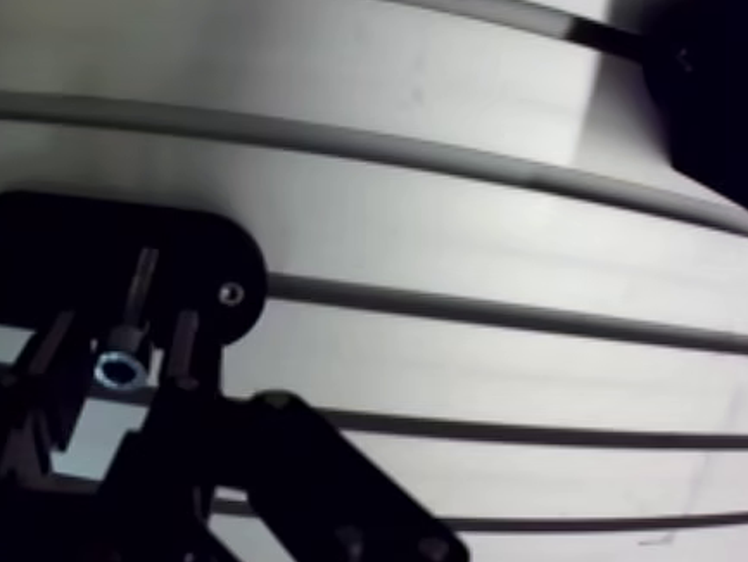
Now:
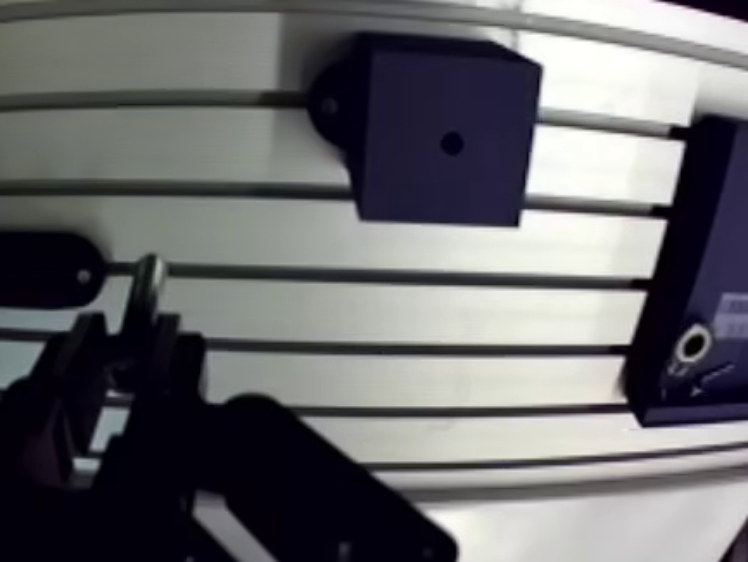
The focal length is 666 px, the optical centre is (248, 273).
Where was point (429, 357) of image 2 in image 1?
[676, 450]
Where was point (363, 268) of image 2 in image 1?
[639, 321]
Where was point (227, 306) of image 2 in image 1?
[446, 366]
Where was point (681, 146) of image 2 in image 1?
out of view
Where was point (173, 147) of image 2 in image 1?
[430, 82]
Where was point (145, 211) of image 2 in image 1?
[356, 189]
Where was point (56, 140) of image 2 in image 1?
[218, 36]
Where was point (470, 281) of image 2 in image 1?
[747, 347]
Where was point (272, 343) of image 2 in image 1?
[487, 425]
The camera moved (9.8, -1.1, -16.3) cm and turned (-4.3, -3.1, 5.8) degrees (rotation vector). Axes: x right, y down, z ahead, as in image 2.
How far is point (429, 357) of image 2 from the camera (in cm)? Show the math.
In image 1: (676, 450)
Lens distortion: too large to triangulate
Depth ≈ 40.0 cm
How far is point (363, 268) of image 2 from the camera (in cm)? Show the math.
In image 1: (639, 321)
Lens distortion: too large to triangulate
Depth ≈ 38.0 cm
